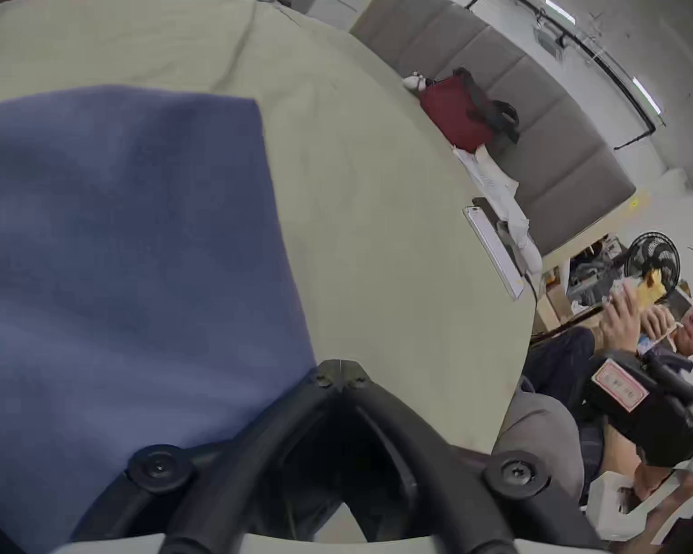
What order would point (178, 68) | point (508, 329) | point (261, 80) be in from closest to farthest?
1. point (178, 68)
2. point (261, 80)
3. point (508, 329)

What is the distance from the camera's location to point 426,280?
0.212 m

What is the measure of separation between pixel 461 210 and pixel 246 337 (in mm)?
344

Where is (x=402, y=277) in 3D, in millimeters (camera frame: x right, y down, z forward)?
(43, 0, 195)

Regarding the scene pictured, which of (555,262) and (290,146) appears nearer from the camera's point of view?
(290,146)

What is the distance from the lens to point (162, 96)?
4.78 inches

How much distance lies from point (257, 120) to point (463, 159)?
49.2cm

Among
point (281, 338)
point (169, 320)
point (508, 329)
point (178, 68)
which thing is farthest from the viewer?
point (508, 329)

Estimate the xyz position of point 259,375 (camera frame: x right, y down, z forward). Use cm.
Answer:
(-3.7, 4.2, 10.1)

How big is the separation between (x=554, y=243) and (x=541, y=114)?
0.358 meters

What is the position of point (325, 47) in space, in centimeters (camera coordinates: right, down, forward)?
(-4.4, -50.0, 41.6)

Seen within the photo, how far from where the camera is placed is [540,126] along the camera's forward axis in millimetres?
484

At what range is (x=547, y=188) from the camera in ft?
1.758

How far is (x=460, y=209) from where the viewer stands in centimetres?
34.5

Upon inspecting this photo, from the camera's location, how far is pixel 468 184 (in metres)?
0.439

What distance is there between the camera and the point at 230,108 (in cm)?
15.7

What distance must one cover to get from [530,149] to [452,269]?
581 mm

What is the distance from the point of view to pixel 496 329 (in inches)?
10.07

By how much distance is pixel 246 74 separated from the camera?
7.86 inches

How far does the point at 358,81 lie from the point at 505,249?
40.0cm

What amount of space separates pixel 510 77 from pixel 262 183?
77.6cm

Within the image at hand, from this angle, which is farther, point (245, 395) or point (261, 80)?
point (261, 80)
